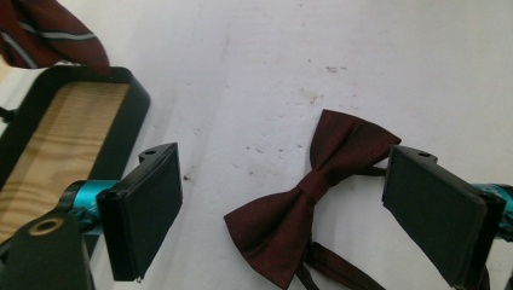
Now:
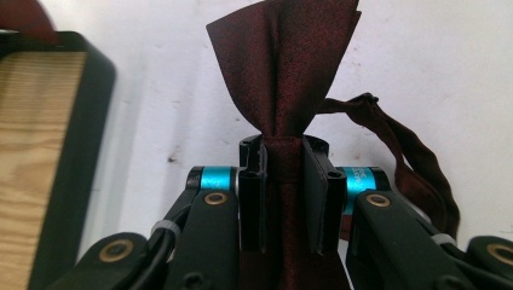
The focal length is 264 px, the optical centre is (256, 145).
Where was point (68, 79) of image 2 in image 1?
[111, 104]
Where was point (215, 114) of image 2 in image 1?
[229, 142]
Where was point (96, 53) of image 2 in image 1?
[137, 86]
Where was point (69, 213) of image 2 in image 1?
hidden
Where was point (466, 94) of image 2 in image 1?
[452, 140]
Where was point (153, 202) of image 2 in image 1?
hidden
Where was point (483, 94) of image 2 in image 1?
[468, 141]
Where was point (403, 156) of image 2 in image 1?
hidden
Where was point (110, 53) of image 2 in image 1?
[148, 87]
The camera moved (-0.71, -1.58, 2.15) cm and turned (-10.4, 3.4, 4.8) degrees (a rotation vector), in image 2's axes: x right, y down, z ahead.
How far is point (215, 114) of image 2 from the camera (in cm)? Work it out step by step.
Match in image 1: (229, 142)
Lens distortion: small
Without the rotation = (229, 142) rotated by (10.4, -3.4, -4.8) degrees = (210, 96)
Disparity in y = 96 − 114 = -18 px
Pixels from centre = 96 − 145 = -49 px
Depth = (focal length × move down − pixels from centre × move ahead) / disparity = (264 × (-1.58) − (-49) × 2.15) / (-18) = (-417.12 − (-105.35)) / (-18) = -311.77 / (-18) = 17.3 cm
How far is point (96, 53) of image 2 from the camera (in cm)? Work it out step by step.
Match in image 1: (137, 86)
Lens distortion: small
Without the rotation = (137, 86) rotated by (10.4, -3.4, -4.8) degrees = (103, 42)
Disparity in y = 42 − 53 = -11 px
Pixels from centre = 42 − 145 = -103 px
Depth = (focal length × move down − pixels from centre × move ahead) / disparity = (264 × (-1.58) − (-103) × 2.15) / (-11) = (-417.12 − (-221.45)) / (-11) = -195.67 / (-11) = 17.8 cm
